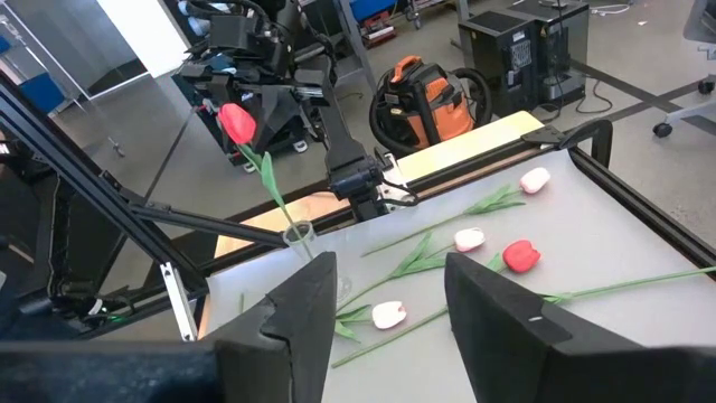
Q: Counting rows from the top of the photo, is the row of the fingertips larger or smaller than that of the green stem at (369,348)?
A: smaller
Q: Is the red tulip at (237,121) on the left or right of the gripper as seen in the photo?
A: left
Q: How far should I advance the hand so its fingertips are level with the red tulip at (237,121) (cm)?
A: roughly 32 cm
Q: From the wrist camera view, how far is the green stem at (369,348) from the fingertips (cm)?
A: roughly 43 cm
